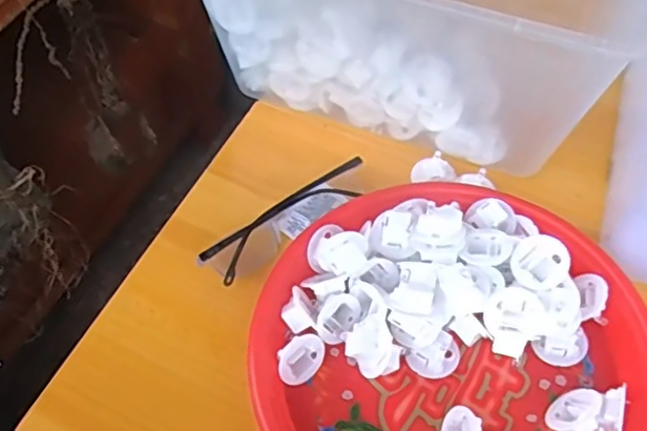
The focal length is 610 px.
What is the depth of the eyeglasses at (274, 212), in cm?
41.8
